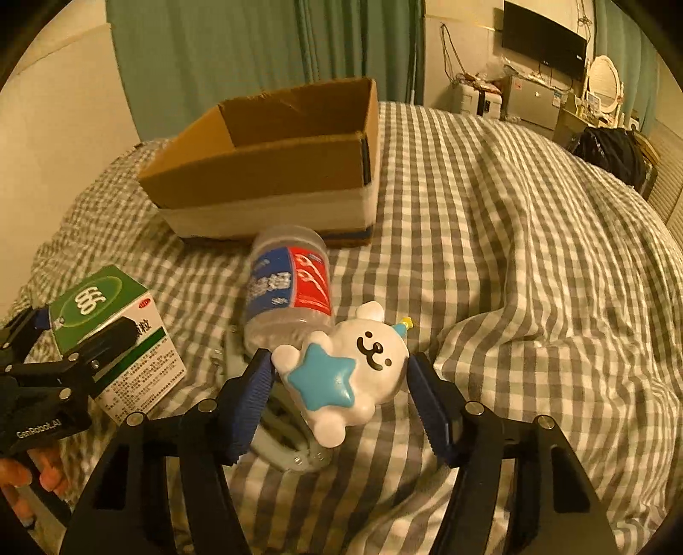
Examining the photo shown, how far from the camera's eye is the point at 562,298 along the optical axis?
0.160 meters

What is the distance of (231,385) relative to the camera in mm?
83

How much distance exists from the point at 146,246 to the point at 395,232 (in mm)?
291

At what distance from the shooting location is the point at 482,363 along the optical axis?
146 millimetres

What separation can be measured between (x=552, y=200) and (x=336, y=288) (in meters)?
0.276

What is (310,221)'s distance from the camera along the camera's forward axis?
0.212 m

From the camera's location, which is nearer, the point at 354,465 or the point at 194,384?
the point at 354,465

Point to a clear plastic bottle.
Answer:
(290, 290)

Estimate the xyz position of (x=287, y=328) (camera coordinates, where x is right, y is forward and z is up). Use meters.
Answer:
(-0.031, 0.150, -0.024)

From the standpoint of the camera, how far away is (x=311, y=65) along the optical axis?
4.866 feet

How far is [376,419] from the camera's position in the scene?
5.90 inches

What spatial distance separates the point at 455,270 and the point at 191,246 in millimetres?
273

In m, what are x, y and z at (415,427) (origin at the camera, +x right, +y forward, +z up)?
(0.045, 0.137, -0.084)

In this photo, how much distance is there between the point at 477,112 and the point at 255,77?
1312mm

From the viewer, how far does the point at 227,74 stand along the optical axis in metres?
0.847

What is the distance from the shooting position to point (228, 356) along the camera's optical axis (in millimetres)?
172

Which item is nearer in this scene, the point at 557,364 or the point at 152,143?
the point at 557,364

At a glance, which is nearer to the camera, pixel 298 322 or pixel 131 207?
pixel 298 322

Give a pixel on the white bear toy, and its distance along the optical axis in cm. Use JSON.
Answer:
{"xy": [345, 366], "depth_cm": 10.2}
